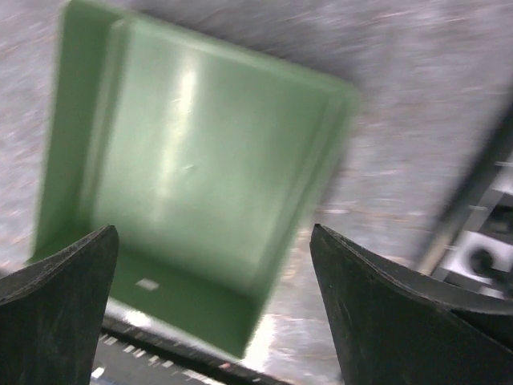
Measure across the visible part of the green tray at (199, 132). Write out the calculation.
True span: about 20.8 cm
Edges: (129, 305), (216, 40)
Span in the image = sqrt((216 - 129)^2 + (305 - 40)^2) = 279 px
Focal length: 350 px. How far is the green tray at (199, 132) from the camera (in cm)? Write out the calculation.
Distance = focal length * true span / span in the image = 350 * 20.8 / 279 = 26.1 cm
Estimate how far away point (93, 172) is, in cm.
30.1
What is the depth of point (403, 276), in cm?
8.9
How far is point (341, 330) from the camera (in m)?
0.114
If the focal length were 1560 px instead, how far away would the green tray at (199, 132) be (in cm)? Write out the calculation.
Distance = focal length * true span / span in the image = 1560 * 20.8 / 279 = 116.3 cm
